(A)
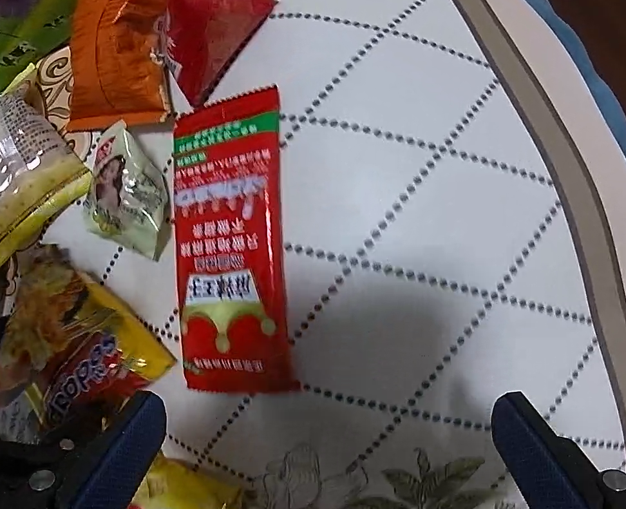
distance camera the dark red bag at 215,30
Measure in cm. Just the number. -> 17.0
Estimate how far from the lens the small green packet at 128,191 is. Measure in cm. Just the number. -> 18.8
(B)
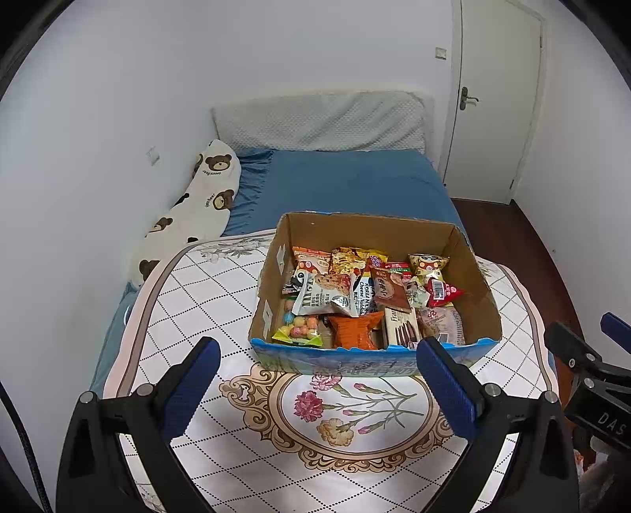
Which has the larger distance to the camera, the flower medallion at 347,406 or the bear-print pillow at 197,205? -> bear-print pillow
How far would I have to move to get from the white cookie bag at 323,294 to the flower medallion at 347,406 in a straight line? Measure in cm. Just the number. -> 16.9
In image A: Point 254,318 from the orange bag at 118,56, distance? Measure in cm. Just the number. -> 15.9
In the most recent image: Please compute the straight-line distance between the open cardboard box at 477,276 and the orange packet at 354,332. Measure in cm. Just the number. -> 22.3
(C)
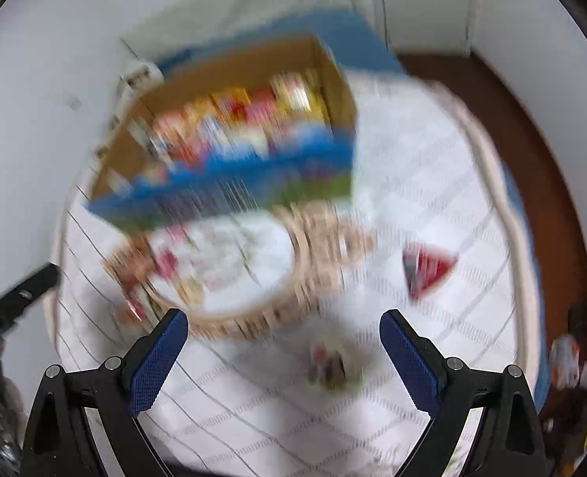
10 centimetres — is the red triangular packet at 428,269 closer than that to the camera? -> Nope
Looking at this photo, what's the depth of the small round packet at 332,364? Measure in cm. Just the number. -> 25.0
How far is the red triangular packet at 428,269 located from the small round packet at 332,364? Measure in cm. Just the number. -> 15.2
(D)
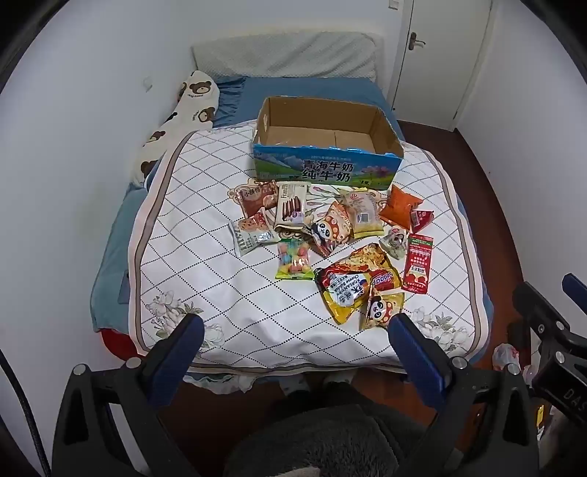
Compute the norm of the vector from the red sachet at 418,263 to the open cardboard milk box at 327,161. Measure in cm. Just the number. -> 31.6
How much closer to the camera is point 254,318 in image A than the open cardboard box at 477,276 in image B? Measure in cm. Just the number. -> 15.8
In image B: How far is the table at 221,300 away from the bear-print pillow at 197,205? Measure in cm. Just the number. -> 95.4
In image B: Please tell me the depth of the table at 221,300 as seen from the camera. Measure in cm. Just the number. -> 40.2
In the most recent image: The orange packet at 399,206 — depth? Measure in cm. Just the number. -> 49.9
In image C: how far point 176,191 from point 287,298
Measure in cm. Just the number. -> 17.6
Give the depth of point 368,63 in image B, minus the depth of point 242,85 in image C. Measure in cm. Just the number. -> 77.8
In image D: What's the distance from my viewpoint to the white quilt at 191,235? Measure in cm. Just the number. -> 48.1
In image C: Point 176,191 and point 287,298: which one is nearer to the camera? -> point 176,191
